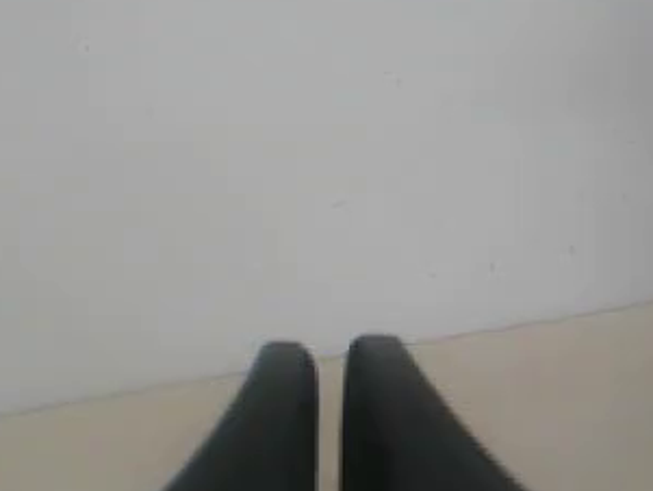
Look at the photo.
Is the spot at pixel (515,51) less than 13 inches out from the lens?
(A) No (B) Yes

A

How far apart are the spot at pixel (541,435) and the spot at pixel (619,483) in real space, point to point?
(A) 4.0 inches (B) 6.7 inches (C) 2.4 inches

C

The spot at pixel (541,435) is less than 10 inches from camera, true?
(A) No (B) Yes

A

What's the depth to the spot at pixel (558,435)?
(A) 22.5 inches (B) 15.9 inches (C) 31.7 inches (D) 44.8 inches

A

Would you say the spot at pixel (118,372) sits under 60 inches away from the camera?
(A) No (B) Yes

B

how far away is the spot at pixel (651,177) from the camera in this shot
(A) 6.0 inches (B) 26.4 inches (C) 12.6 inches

B

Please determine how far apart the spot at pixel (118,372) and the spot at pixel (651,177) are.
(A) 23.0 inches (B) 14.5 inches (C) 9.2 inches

B

